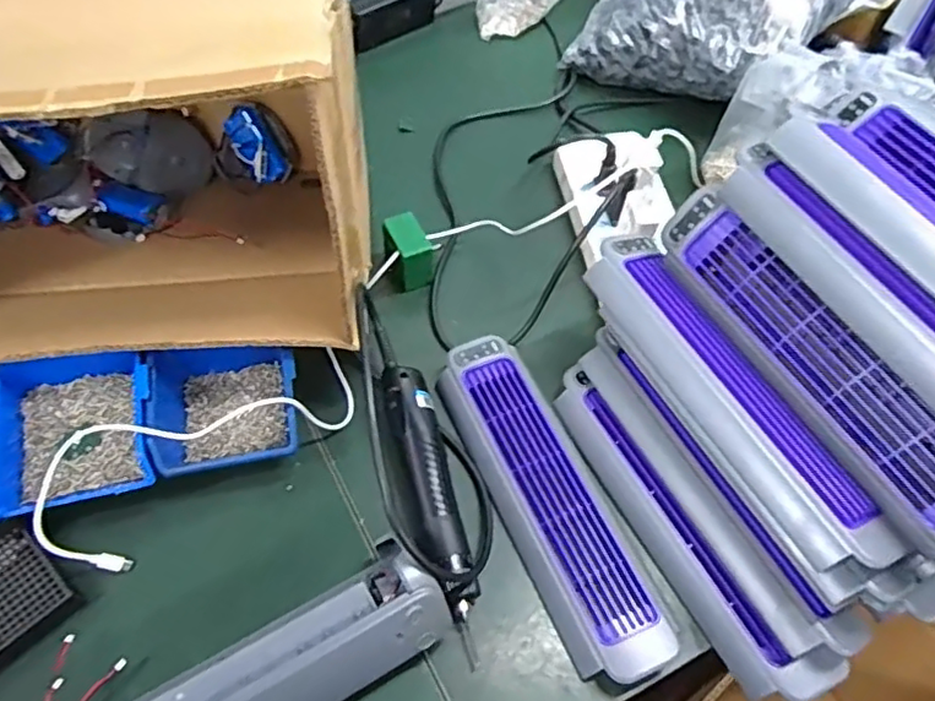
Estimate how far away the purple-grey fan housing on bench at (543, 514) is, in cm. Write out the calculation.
Opposite edges: (470, 341), (643, 683)
True size across the view: about 30.9 cm
Size in the image = sqrt((643 - 470)^2 + (683 - 341)^2) = 383 px
Focal length: about 690 px
Depth = focal length * true size / size in the image = 690 * 30.9 / 383 = 55.7 cm
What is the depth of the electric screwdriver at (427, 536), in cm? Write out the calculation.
Opposite edges: (404, 367), (471, 667)
True size across the view: about 24.0 cm
Size in the image = sqrt((471 - 404)^2 + (667 - 367)^2) = 307 px
Depth = focal length * true size / size in the image = 690 * 24.0 / 307 = 53.9 cm
